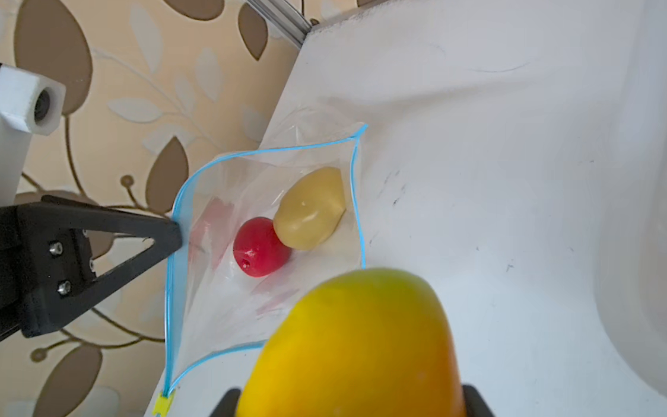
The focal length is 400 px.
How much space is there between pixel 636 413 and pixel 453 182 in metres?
0.188

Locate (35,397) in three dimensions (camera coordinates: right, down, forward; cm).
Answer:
(-38.4, 22.7, 55.0)

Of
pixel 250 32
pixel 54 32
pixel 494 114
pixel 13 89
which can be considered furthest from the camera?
pixel 250 32

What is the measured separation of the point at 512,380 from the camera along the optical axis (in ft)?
0.831

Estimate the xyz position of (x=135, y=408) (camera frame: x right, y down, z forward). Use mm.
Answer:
(-294, 279, 629)

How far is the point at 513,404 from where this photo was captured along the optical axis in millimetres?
249

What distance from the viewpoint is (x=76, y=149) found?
1.800 ft

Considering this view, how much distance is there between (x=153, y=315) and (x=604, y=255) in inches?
24.69

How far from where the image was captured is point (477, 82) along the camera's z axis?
0.364 m

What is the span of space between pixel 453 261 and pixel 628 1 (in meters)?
0.229

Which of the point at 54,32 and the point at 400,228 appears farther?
the point at 54,32

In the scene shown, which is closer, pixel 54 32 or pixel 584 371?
pixel 584 371

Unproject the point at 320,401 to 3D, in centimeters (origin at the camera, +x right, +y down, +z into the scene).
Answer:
(-0.2, 3.2, 7.3)

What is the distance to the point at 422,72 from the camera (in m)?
0.426

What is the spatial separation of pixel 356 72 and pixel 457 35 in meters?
0.151

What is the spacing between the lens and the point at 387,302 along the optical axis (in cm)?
8.4

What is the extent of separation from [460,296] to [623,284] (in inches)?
6.42

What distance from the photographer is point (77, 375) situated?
57.7 cm

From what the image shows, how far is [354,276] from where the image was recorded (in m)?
0.093

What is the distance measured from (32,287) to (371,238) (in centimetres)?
25.6

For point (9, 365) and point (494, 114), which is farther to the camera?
point (9, 365)

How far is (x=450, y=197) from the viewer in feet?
1.105

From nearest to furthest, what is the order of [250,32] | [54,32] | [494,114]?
[494,114] → [54,32] → [250,32]
